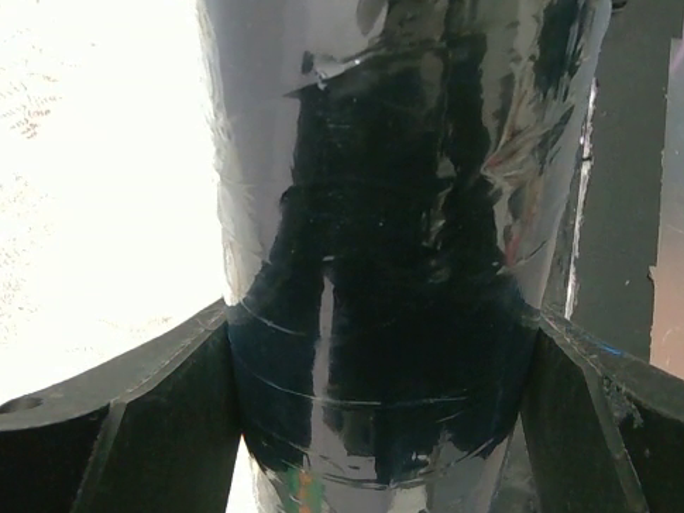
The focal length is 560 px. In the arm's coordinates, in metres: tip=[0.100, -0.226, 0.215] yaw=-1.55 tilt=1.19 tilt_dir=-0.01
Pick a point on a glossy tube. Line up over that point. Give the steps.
Glossy tube: pixel (402, 41)
Going straight down, the gripper lands at: (384, 303)
Gap right in the image ≈ -0.003 m
Gap up in the image ≈ 0.015 m
Image right, in the arm's axes = (cos(yaw), sin(yaw)) = (cos(-1.55), sin(-1.55)) = (0.021, -1.000)
Image up, in the arm's axes = (-sin(yaw), cos(yaw)) = (1.000, 0.021)
Move = gap right · image right + gap up · image up = -0.003 · (0.021, -1.000) + 0.015 · (1.000, 0.021) = (0.015, 0.003) m
New position = tip + move = (0.100, -0.226) + (0.015, 0.003) = (0.115, -0.223) m
Distance to move = √(0.015² + 0.003²) = 0.015 m
Lined up before moving (within 0.02 m)? 0.015 < 0.02, so yes
